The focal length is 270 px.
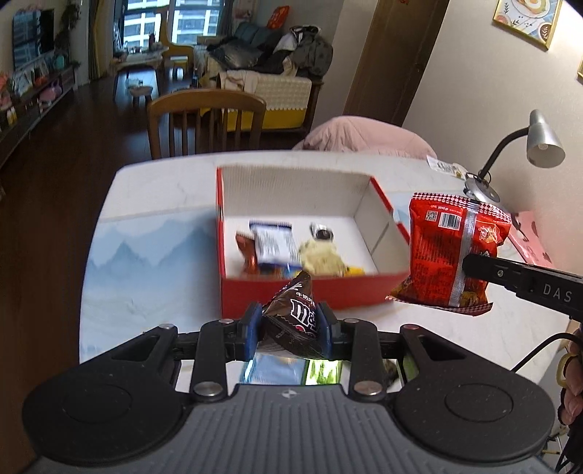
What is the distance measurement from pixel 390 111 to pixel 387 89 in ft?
0.890

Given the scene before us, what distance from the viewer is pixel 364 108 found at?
2353mm

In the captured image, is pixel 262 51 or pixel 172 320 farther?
pixel 262 51

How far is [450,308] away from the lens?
0.654 feet

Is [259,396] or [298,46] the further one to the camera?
[298,46]

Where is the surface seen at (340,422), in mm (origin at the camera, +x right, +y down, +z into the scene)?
(11, 38, 48)

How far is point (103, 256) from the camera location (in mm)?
377

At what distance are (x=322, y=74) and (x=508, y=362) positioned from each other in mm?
2231

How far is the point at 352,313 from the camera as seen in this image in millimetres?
406

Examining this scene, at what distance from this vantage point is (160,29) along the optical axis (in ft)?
9.748

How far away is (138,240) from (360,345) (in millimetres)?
436

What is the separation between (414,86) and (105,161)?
297.4 cm

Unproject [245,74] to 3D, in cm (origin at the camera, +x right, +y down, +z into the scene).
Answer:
(-30.8, -119.3, 165.9)

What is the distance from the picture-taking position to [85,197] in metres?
1.430

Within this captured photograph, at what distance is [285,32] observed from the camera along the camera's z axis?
2.325 m

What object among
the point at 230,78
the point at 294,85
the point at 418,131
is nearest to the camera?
the point at 418,131

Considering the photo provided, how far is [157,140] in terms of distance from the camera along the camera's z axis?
2.920 feet

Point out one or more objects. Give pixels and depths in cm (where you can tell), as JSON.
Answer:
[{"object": "red box", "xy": [352, 292], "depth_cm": 35.7}, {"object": "wooden chair", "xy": [206, 101], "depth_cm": 88.3}, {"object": "small dark packet", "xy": [321, 232], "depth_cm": 50.1}, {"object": "grey desk lamp", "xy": [543, 140]}, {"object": "brown chocolate candy bag", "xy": [293, 321], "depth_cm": 13.1}, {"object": "pink cushioned seat", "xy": [364, 139], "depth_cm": 92.4}]
